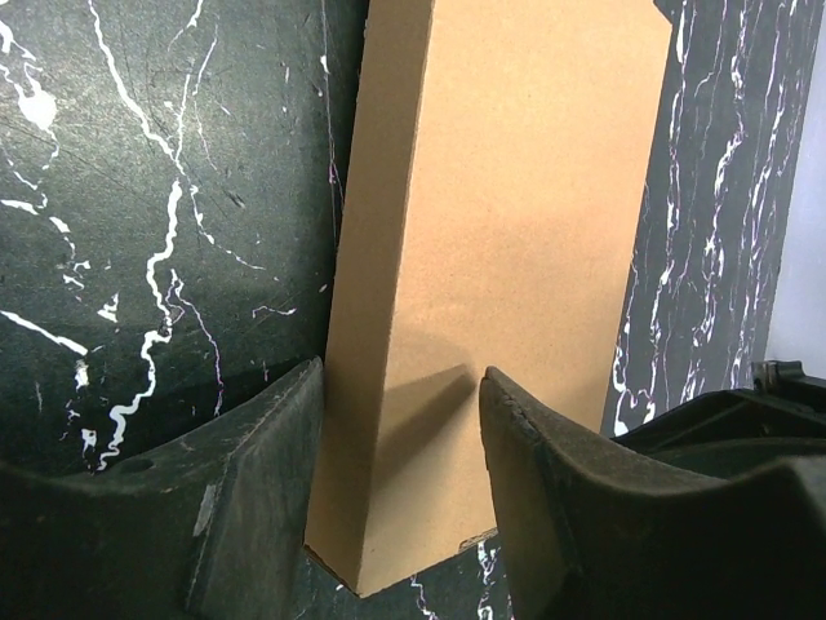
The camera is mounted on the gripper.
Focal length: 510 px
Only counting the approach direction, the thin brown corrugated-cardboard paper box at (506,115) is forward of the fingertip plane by 5 centimeters.
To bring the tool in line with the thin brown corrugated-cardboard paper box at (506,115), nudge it right.
